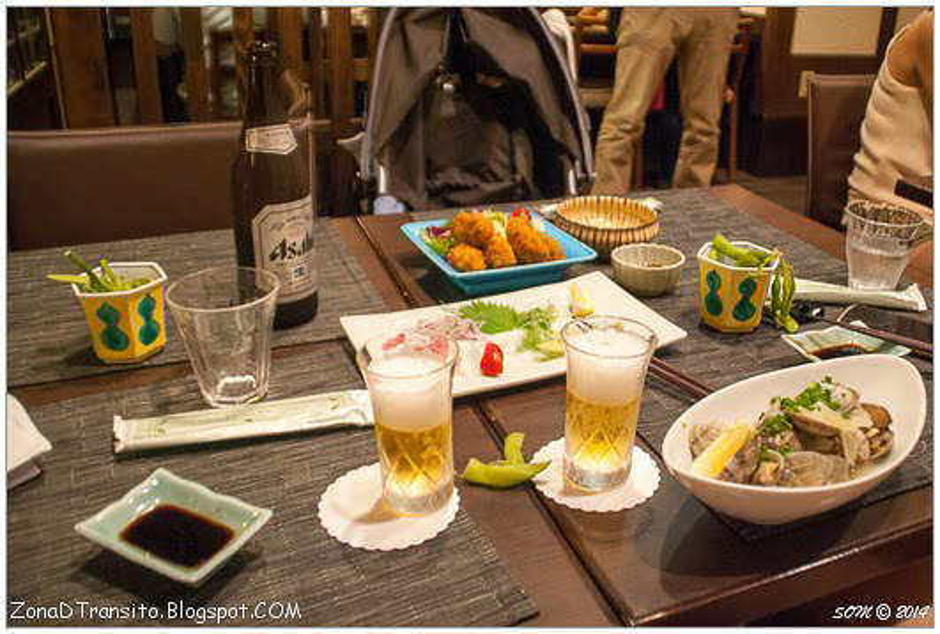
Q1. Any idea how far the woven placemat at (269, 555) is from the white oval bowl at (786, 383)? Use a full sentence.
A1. distance from the woven placemat at (269, 555) to the white oval bowl at (786, 383) is roughly 39.0 centimeters

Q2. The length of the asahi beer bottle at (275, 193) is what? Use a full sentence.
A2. The longest measurement of the asahi beer bottle at (275, 193) is around 24.1 centimeters.

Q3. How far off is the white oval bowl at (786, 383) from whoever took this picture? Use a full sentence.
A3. The white oval bowl at (786, 383) appears at a camera distance of 79.7 centimeters.

